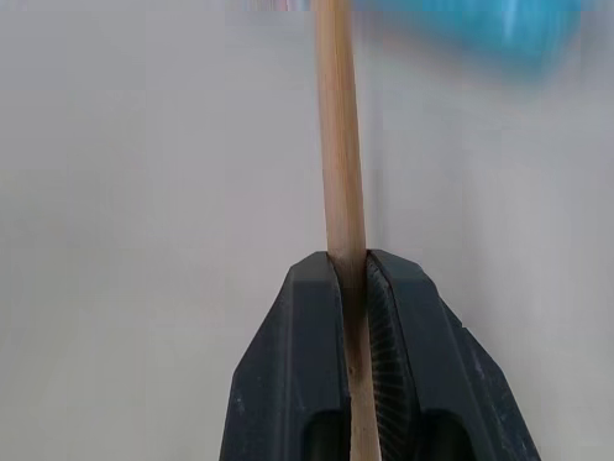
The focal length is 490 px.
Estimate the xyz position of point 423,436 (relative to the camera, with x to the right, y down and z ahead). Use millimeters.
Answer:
(14, 25, 60)

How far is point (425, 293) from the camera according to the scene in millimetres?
75

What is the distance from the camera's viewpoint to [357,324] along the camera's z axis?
94 mm

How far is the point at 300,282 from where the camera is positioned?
7.8cm

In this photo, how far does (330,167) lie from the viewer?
0.099 meters

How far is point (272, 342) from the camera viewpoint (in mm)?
68

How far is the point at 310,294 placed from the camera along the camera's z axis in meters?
0.074

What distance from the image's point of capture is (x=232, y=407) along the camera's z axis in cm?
6.1

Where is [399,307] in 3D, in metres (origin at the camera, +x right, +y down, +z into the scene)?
(0.014, 0.011, 0.072)

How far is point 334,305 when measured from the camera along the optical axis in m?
0.072

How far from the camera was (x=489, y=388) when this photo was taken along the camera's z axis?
0.063m
